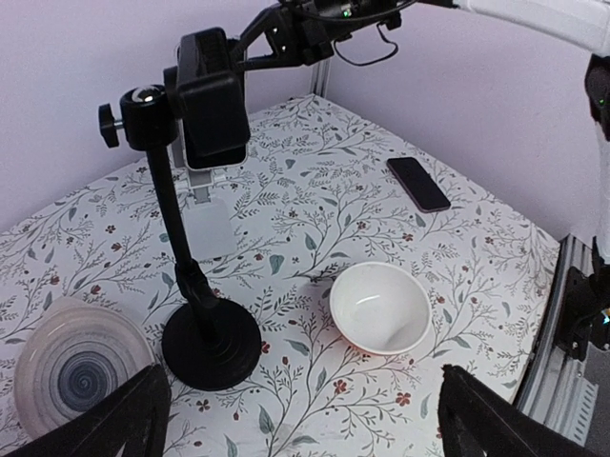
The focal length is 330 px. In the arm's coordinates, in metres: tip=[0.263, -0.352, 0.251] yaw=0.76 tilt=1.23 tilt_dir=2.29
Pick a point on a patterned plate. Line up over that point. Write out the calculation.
Patterned plate: at (86, 349)
Where the gripper would land: (272, 450)
Offset right in the image ≈ -0.221 m
Offset up in the image ≈ 0.078 m
Image right, in the arm's axes = (cos(yaw), sin(yaw)) = (cos(0.76), sin(0.76)) = (0.725, 0.689)
Image up, in the arm's axes = (-sin(yaw), cos(yaw)) = (-0.689, 0.725)
Move = offset right · image right + offset up · image up = -0.221 · (0.725, 0.689) + 0.078 · (-0.689, 0.725) = (-0.214, -0.096) m
Target = tip + move = (0.263, -0.352) + (-0.214, -0.096) = (0.049, -0.448) m
Length of the move = √((-0.214)² + (-0.096)²) = 0.235 m
Lined up before moving (within 0.02 m)? 0.235 ≥ 0.02, so no
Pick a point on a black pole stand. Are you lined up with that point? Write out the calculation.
Black pole stand: at (211, 343)
Where the gripper would land: (272, 450)
Offset right in the image ≈ -0.071 m
Offset up in the image ≈ 0.106 m
Image right, in the arm's axes = (cos(yaw), sin(yaw)) = (cos(0.76), sin(0.76)) = (0.725, 0.689)
Image up, in the arm's axes = (-sin(yaw), cos(yaw)) = (-0.689, 0.725)
Move = offset right · image right + offset up · image up = -0.071 · (0.725, 0.689) + 0.106 · (-0.689, 0.725) = (-0.125, 0.028) m
Target = tip + move = (0.263, -0.352) + (-0.125, 0.028) = (0.138, -0.324) m
Length of the move = √((-0.125)² + 0.028²) = 0.128 m
Lined up (within 0.02 m)? 0.128 ≥ 0.02, so no
